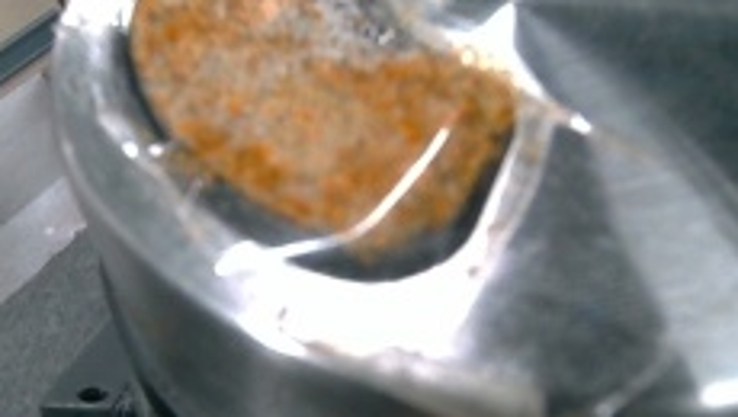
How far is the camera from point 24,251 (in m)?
1.470

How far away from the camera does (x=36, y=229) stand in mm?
1511

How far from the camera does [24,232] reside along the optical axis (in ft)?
4.954

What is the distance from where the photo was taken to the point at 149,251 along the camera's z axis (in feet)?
0.205

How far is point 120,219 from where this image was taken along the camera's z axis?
6.4cm

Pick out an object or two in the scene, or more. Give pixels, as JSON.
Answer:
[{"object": "jar", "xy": [566, 216]}]

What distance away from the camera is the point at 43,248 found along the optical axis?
1468mm

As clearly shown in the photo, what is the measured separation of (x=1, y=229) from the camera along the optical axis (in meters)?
1.523

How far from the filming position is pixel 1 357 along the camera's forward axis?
1.272 m
